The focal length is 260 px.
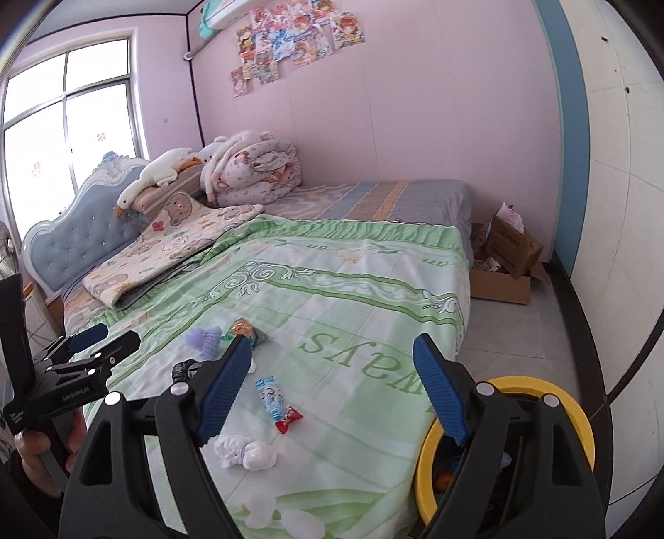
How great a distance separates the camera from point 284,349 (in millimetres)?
422

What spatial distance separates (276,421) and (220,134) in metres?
2.492

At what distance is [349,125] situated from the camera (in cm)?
149.5

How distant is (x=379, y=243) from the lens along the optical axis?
0.738 m

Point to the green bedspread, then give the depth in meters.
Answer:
(340, 299), 0.531 meters

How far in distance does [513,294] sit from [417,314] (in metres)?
1.047

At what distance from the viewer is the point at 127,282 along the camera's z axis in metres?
0.666

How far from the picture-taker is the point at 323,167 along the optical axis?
68.79 inches

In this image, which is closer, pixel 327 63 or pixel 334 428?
pixel 334 428

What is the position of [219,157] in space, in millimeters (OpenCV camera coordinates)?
(-769, -750, 1476)

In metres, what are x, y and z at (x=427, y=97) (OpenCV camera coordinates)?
(0.545, -1.005, 1.168)

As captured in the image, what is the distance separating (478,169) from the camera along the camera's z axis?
49.30 inches

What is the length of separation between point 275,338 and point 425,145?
1.413m

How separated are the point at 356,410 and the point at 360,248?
51.0cm

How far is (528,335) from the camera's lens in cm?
92.8

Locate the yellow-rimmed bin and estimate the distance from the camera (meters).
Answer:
[530,385], 0.266 meters

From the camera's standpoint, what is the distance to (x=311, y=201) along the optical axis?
1423 millimetres

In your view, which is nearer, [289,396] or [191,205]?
[289,396]

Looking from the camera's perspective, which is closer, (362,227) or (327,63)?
(362,227)
